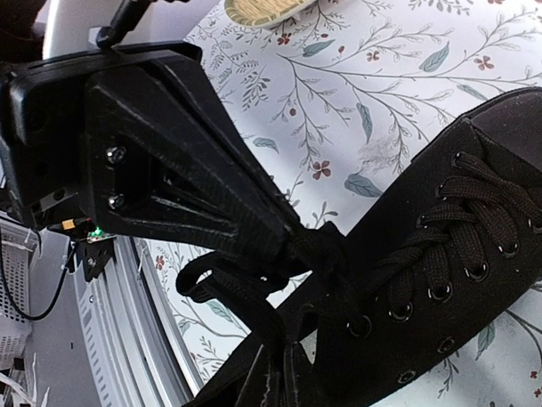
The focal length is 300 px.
Estimate depth: the spot at pixel (x=103, y=223). Use centimeters. Tell me briefly.
Answer: 10.9 centimeters, roughly.
how far apart the spot at pixel (x=103, y=223) and the spot at pixel (x=101, y=382)
Use centimeters. Tell me briefly.
Answer: approx 28.1 centimeters
I'm trying to figure out if the spot at pixel (x=447, y=302) or the spot at pixel (x=101, y=382) is closer to the camera. Which? Tell me briefly.
Answer: That's the spot at pixel (x=447, y=302).
Camera distance of the spot at pixel (x=193, y=7)? Use centimeters. Tell me briefly.
Answer: About 46.1 centimeters from the camera.
